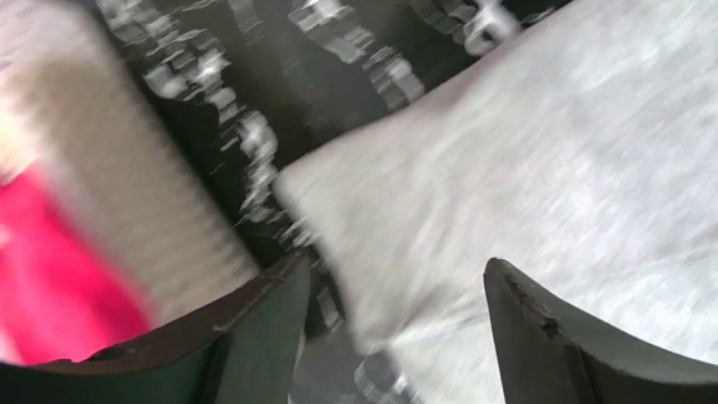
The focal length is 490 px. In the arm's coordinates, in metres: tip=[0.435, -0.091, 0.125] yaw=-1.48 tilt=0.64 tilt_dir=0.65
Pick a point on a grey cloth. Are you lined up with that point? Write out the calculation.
Grey cloth: pixel (616, 154)
Going straight down, the gripper lands at: (480, 179)
Error right in the image ≈ 0.062 m
Error up in the image ≈ 0.019 m
Image right, in the arm's axes = (cos(yaw), sin(yaw)) = (cos(-1.48), sin(-1.48)) = (0.091, -0.996)
Image up, in the arm's axes = (-sin(yaw), cos(yaw)) = (0.996, 0.091)
Move = error right × image right + error up × image up = 0.062 × (0.091, -0.996) + 0.019 × (0.996, 0.091) = (0.025, -0.060) m
New position = tip + move = (0.435, -0.091) + (0.025, -0.060) = (0.460, -0.151) m
Distance to move = √(0.025² + (-0.060)²) = 0.065 m
Lined up (within 0.02 m)? 0.065 ≥ 0.02, so no
